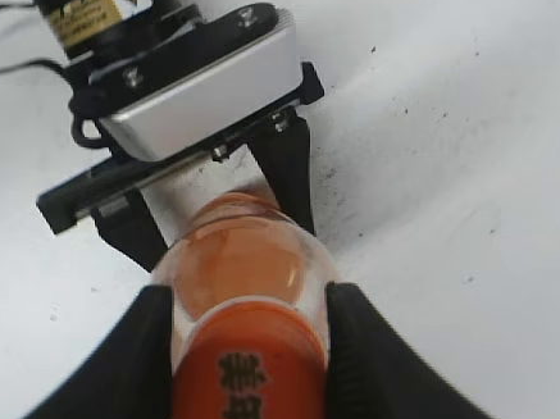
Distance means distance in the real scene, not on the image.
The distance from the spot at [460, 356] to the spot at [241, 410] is 28 cm.
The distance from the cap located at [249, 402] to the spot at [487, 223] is 27 cm.
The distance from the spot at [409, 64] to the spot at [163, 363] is 28 cm.
